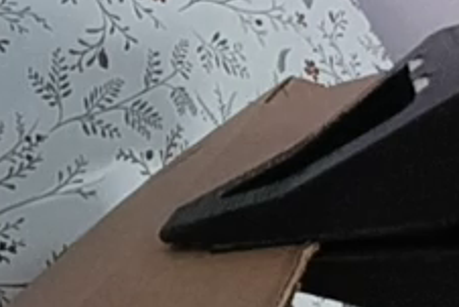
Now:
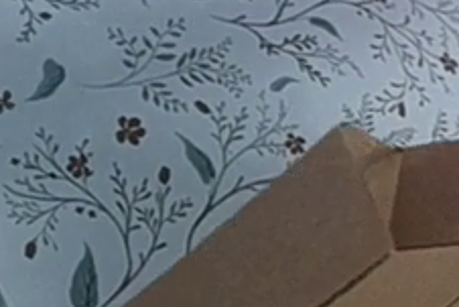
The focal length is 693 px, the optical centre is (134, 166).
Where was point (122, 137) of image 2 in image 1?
out of view
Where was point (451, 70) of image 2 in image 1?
out of view
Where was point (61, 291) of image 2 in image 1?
out of view
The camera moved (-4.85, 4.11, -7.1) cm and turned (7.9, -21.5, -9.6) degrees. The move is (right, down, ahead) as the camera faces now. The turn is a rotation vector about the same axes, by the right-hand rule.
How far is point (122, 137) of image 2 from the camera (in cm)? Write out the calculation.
Same point in image 1: out of view, so can't triangulate
Depth ≈ 36.0 cm
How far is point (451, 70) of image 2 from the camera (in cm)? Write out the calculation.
Same point in image 1: out of view, so can't triangulate
Depth ≈ 48.6 cm
